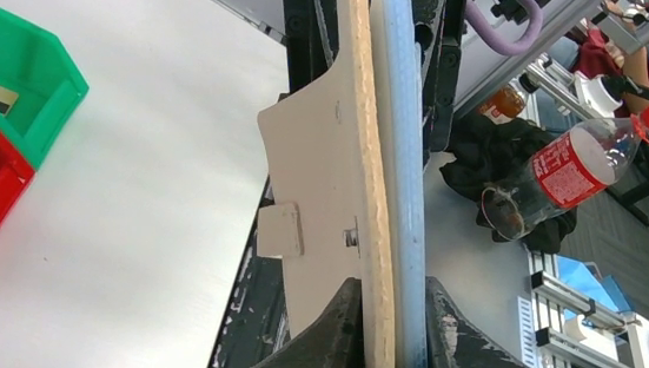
nearer the camera, the point at (98, 34) or the point at (635, 79) ... the point at (98, 34)
viewer distance to the point at (326, 335) ... 10 cm
the point at (80, 21) distance from viewpoint ... 66 cm
more distant: the point at (561, 354) or the point at (229, 223) ... the point at (561, 354)
the point at (476, 58) depth (from camera) ... 88 cm
